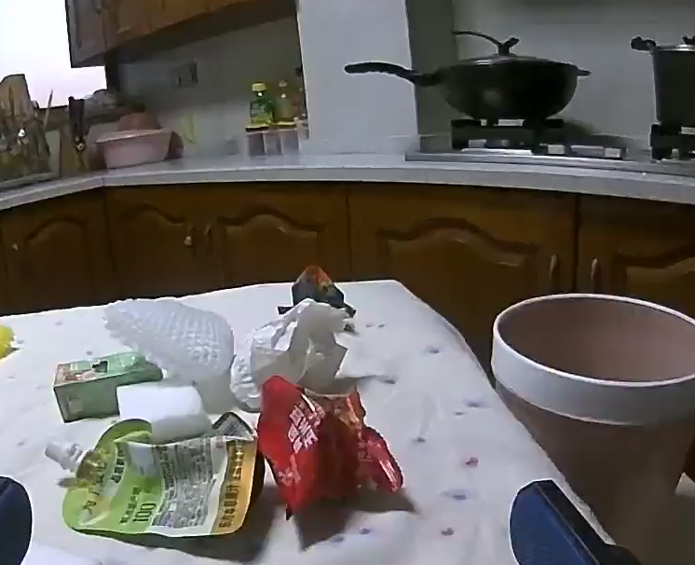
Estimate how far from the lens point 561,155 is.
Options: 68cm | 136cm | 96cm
96cm

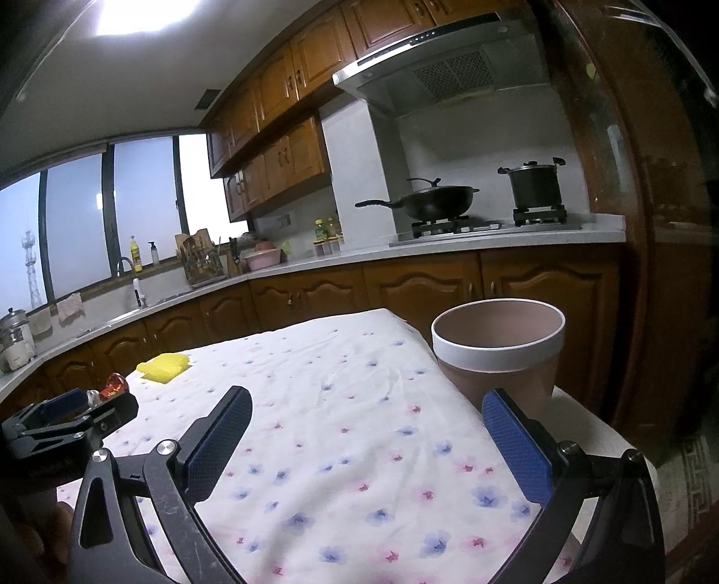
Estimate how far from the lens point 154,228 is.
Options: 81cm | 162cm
162cm

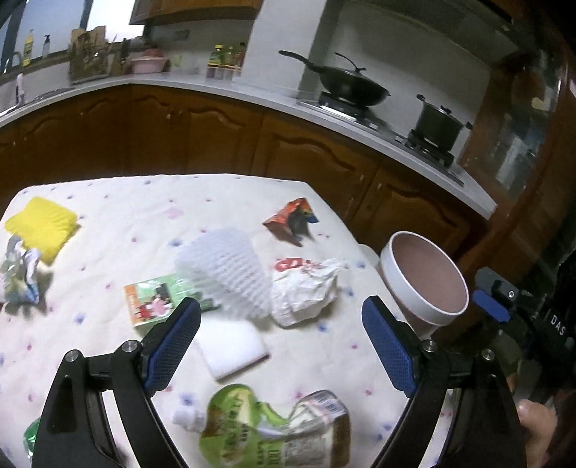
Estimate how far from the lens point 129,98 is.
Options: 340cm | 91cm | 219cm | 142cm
91cm

